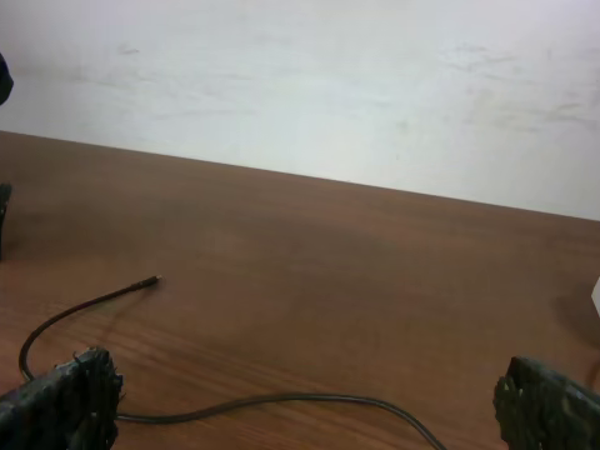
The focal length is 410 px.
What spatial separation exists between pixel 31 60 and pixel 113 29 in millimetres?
202

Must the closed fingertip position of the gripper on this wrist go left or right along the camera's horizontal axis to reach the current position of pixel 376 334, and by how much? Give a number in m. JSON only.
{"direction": "right", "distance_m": 0.064}

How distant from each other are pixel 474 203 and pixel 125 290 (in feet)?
1.559

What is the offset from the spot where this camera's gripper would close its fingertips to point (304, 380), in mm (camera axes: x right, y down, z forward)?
(1, 83, 211)

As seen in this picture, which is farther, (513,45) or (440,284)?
(513,45)

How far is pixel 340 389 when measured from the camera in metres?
0.299

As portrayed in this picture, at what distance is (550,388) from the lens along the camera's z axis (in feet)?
0.247

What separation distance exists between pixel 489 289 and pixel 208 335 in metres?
0.279

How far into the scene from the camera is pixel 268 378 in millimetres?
308

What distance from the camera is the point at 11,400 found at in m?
0.068

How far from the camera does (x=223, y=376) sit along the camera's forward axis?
0.308 metres

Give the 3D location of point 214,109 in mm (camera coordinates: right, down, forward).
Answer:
(-139, -188, 664)

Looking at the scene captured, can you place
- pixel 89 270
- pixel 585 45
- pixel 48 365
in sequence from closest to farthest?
pixel 48 365 → pixel 89 270 → pixel 585 45

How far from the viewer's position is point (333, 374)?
12.22 inches

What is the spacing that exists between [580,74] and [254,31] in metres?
0.433

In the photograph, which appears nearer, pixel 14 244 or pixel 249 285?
pixel 249 285

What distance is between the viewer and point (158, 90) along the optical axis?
26.93 inches

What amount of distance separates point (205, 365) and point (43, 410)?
0.259 m

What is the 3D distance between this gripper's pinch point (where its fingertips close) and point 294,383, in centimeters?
22.5

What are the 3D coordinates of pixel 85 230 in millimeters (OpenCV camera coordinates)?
(-262, 7, 502)

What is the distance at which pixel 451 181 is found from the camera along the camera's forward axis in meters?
0.588

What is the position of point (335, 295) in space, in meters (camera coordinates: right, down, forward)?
(0.035, 0.069, 0.395)

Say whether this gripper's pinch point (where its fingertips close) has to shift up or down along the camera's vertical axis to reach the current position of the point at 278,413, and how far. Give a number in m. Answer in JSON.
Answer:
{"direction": "down", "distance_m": 0.096}

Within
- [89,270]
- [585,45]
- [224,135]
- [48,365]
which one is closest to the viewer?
[48,365]

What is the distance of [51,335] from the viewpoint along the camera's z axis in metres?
0.345

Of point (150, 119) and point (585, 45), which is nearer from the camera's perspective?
point (585, 45)
